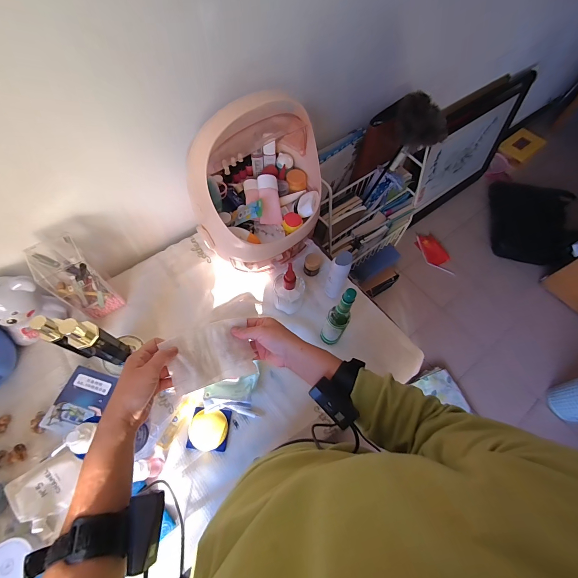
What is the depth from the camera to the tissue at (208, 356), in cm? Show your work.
Opposite edges: (167, 369), (249, 343)
Real span across the line of sight ≈ 13.5 cm
Span in the image = √((249 - 167)² + (369 - 343)²) = 86 px
Focal length ≈ 300 px
Distance from the camera = focal length × real span / span in the image = 300 × 13.5 / 86 = 47.1 cm
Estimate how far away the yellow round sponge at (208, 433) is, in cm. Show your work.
Opposite edges: (203, 409), (203, 452)
Real span across the line of sight ≈ 8.9 cm
Span in the image = 452 - 409 = 43 px
Distance from the camera = focal length × real span / span in the image = 300 × 8.9 / 43 = 62.1 cm
